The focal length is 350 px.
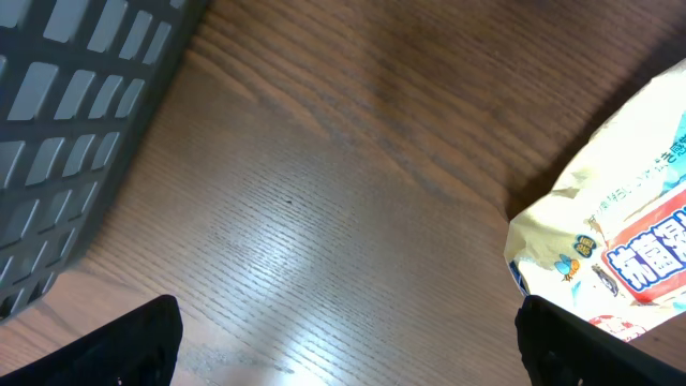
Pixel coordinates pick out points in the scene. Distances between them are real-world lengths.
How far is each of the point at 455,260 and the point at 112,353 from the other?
233 millimetres

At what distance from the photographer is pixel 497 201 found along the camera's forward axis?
253 mm

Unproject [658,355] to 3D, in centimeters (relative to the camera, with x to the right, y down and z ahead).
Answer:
(23.9, 12.3, 26.3)

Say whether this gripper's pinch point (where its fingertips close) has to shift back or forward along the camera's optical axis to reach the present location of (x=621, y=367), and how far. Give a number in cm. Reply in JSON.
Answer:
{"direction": "back", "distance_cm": 3.5}

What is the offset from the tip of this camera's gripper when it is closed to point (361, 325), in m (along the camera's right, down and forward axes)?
(0.014, 0.070, 0.179)

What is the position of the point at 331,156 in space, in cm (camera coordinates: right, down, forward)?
(-1.0, -2.8, 25.5)

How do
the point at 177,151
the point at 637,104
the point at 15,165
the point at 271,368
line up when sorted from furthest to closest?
the point at 271,368 → the point at 177,151 → the point at 637,104 → the point at 15,165

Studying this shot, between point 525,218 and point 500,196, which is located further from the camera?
point 500,196

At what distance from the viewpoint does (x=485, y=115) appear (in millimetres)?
244

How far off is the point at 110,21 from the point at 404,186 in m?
0.193

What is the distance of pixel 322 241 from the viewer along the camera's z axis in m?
0.266

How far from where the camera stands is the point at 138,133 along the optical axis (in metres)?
0.249

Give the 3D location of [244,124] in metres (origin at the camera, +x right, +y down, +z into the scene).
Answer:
(-0.074, -0.051, 0.256)

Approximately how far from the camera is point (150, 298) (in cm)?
28.3

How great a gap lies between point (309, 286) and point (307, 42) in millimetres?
181

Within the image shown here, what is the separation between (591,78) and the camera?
0.774ft

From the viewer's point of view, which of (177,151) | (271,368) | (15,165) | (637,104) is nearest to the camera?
(15,165)

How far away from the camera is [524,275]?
202 mm

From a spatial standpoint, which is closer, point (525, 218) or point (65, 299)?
point (525, 218)

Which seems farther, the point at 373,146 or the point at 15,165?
the point at 373,146

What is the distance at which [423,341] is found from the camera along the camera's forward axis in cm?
27.4

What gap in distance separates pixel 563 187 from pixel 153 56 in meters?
0.266

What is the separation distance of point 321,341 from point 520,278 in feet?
0.521

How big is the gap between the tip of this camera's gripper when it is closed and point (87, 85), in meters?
0.162

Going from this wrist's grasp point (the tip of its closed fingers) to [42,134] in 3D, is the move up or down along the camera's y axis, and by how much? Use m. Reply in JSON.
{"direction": "up", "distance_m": 0.060}

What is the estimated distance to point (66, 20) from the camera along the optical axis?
13.2 centimetres

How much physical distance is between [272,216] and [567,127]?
0.726ft
